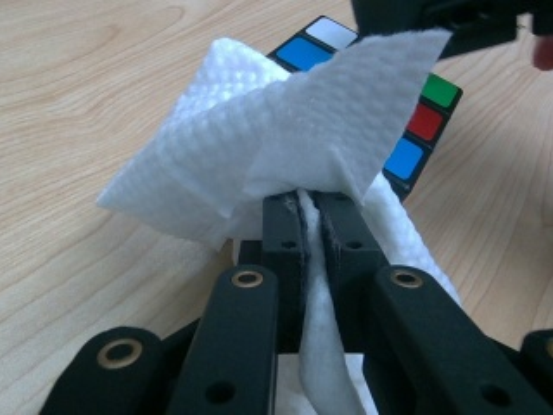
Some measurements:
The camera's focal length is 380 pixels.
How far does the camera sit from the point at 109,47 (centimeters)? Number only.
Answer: 18.2
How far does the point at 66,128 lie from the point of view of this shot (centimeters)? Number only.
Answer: 14.9
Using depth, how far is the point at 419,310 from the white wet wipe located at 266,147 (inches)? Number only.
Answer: 1.8
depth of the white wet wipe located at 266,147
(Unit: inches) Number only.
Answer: 3.2
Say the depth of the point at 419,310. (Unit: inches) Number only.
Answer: 2.3
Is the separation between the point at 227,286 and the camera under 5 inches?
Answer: Yes.
